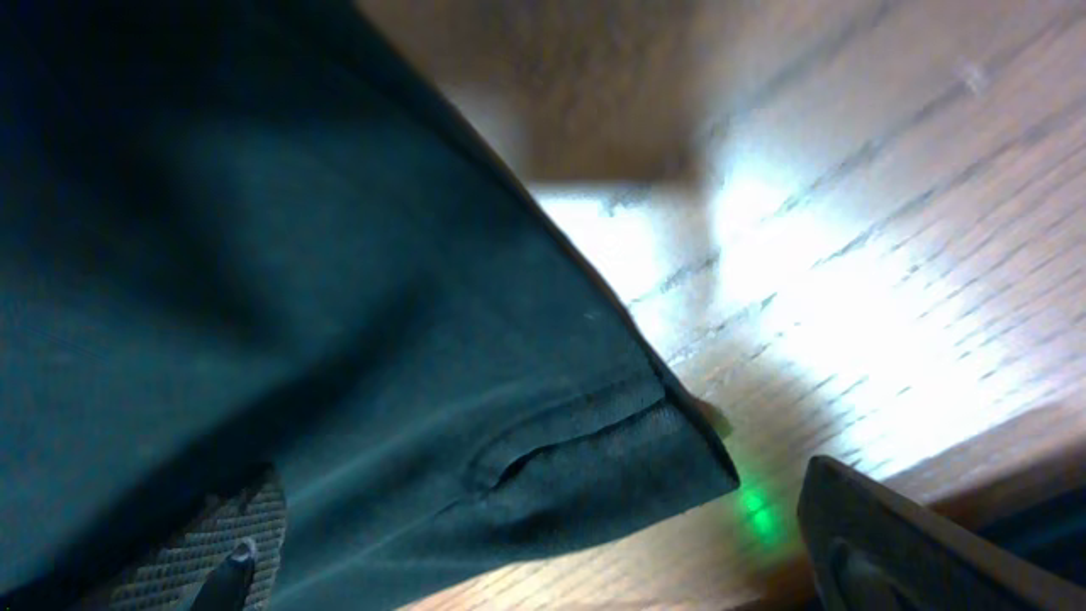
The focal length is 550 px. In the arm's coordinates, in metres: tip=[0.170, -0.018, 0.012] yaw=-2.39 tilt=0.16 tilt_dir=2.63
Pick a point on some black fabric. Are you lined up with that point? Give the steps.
Black fabric: pixel (302, 299)
Spot straight below the gripper: (532, 399)
Gap right in the image ≈ -0.043 m
Gap up in the image ≈ 0.025 m
Image right, in the arm's axes = (cos(yaw), sin(yaw)) = (cos(-2.39), sin(-2.39)) = (-0.731, -0.683)
Image up, in the arm's axes = (-sin(yaw), cos(yaw)) = (0.683, -0.731)
Move = gap right × image right + gap up × image up = -0.043 × (-0.731, -0.683) + 0.025 × (0.683, -0.731) = (0.049, 0.011) m
Target = tip + move = (0.170, -0.018) + (0.049, 0.011) = (0.219, -0.007) m
Distance to move = √(0.049² + 0.011²) = 0.050 m
Lined up (within 0.02 m)? 0.050 ≥ 0.02, so no
